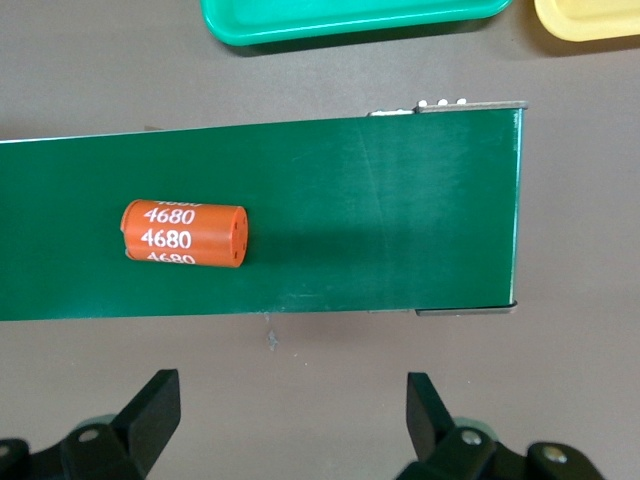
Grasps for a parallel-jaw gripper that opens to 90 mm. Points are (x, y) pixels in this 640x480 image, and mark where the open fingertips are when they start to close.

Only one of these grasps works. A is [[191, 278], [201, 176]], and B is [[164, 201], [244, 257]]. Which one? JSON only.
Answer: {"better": "A", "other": "finger_hits_object"}

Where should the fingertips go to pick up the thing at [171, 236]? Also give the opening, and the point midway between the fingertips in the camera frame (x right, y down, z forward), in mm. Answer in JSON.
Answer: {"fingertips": [[191, 186], [192, 270]], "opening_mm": 64, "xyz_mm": [-98, -9, 291]}

